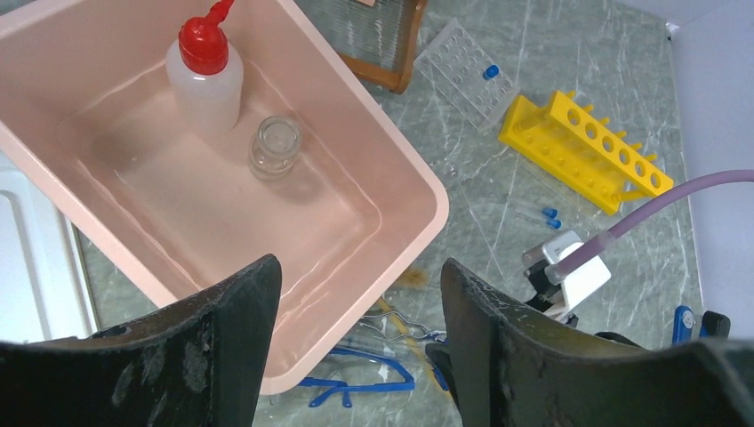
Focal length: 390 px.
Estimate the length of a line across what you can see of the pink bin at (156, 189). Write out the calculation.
Real span ≈ 21.5 cm
Opposite edges: (100, 248), (316, 30)
Span in pixels = √((316 - 100)² + (248 - 30)²) = 307 px
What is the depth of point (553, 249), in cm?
25.4
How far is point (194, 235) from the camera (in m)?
0.377
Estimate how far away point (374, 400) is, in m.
0.424
